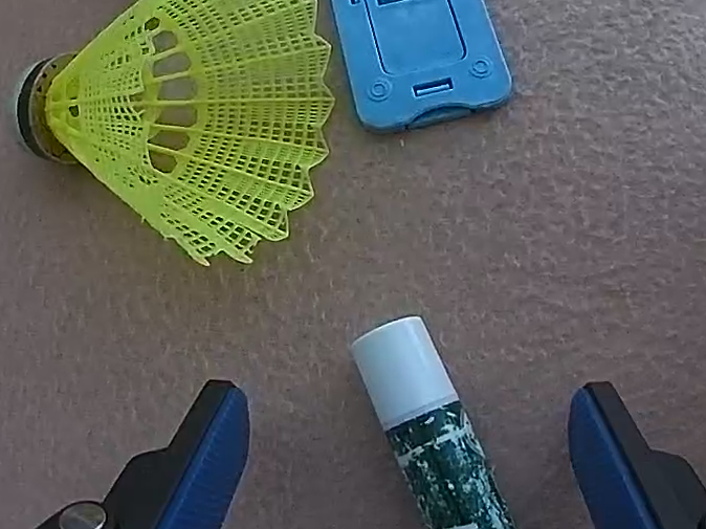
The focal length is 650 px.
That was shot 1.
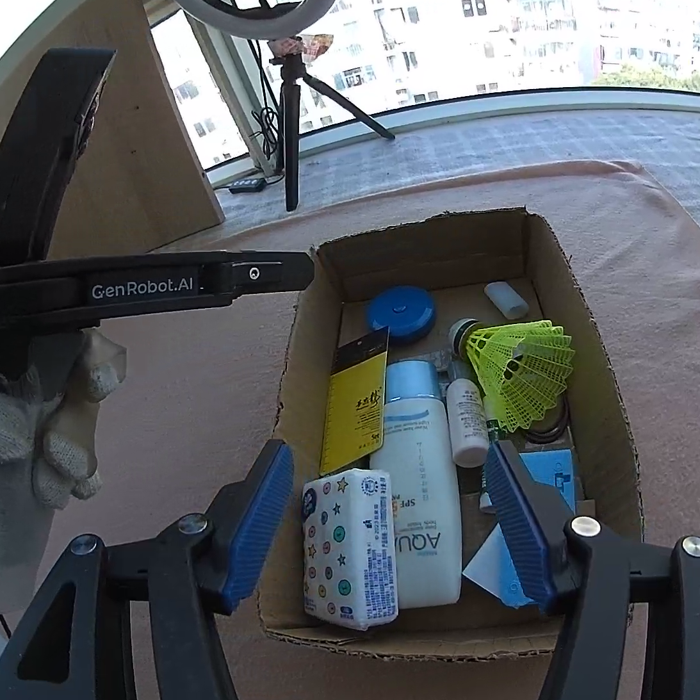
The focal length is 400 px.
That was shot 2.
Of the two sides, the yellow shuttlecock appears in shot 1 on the left.
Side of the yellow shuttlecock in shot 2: right.
